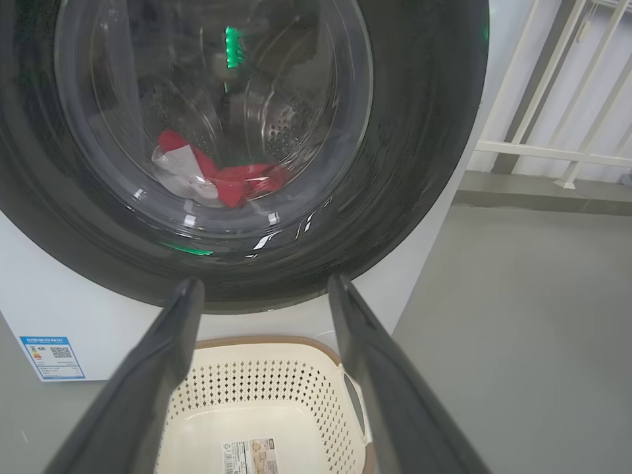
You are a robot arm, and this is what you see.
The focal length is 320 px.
1. I need to know which of the clothes at (x=236, y=184) and the point at (x=526, y=432) is farther from the camera. Tell me briefly.
Farther: the point at (x=526, y=432)
2. I need to know which of the point at (x=401, y=170) and the point at (x=621, y=33) is farther from the camera. Tell me briefly.
Farther: the point at (x=621, y=33)
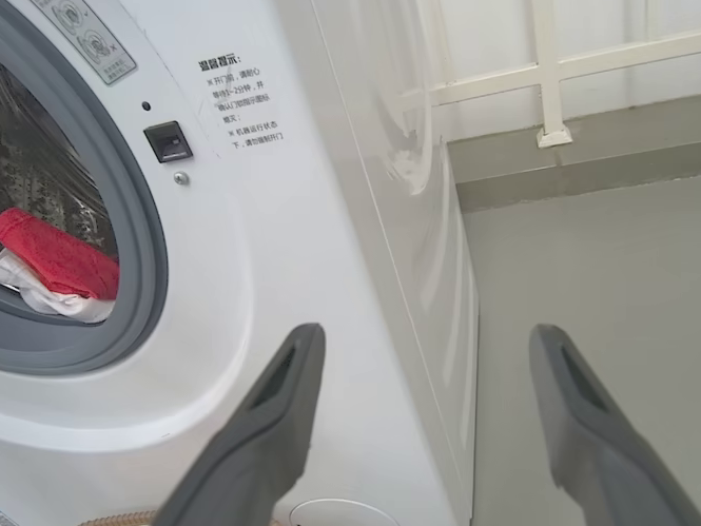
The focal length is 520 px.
3. I need to know which of the white railing at (x=685, y=42) and the point at (x=104, y=305) is farther from the camera. Tell me briefly.
Farther: the white railing at (x=685, y=42)
4. I need to know which of the point at (x=138, y=441) and the point at (x=305, y=79) is farther from the camera. Tell me briefly.
Farther: the point at (x=138, y=441)
